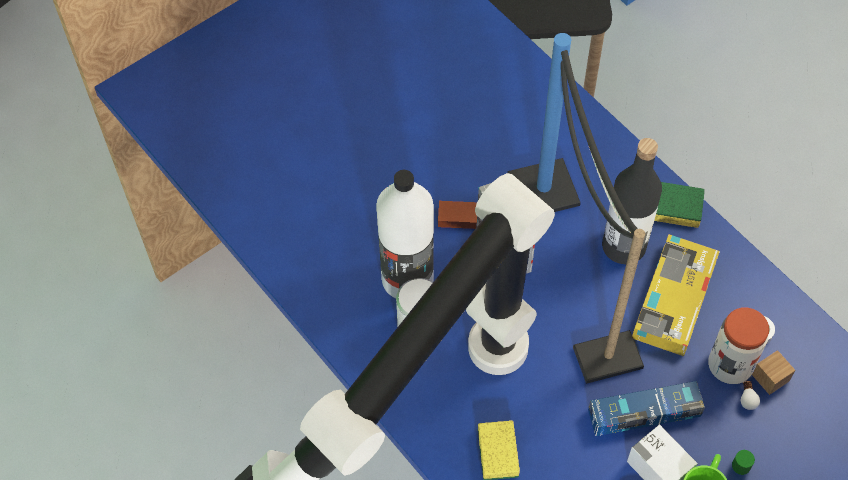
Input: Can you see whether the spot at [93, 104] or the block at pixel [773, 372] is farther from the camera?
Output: The spot at [93, 104].
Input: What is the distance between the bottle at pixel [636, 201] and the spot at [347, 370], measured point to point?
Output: Approx. 0.54 metres.
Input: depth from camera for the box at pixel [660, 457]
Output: Approx. 2.06 metres.
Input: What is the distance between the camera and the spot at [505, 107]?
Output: Approx. 2.47 metres.
